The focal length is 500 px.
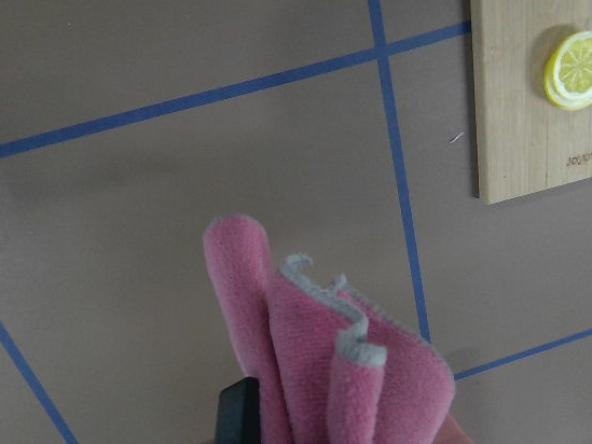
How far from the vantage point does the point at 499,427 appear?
653 mm

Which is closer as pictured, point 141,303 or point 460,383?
point 141,303

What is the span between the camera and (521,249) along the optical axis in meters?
0.54

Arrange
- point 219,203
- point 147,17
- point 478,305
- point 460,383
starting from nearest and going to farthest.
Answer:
point 147,17 < point 219,203 < point 478,305 < point 460,383

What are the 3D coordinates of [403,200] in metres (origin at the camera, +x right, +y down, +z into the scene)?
(0.105, -0.021, 0.488)

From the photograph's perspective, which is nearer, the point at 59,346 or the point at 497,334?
the point at 59,346

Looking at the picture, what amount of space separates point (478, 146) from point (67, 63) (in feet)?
1.19

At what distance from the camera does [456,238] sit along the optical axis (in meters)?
0.52

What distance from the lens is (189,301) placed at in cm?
48.8

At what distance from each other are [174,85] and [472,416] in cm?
53.4

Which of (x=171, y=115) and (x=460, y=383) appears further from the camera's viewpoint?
(x=460, y=383)

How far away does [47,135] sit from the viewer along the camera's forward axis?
403 mm

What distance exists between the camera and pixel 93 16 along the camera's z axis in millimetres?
375

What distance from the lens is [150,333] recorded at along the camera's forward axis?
49.4cm

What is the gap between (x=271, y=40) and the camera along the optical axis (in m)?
0.41

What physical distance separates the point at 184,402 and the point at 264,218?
0.742 feet

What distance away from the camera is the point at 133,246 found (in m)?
0.45

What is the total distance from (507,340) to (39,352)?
506mm

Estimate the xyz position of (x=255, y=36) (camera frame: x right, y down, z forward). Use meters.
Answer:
(-0.033, -0.148, 0.401)

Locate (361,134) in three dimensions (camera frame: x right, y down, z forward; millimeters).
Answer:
(59, -79, 452)

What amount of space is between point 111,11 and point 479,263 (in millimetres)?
422

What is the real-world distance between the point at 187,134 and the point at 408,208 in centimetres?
22.2

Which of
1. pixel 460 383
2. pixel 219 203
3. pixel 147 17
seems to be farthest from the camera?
pixel 460 383
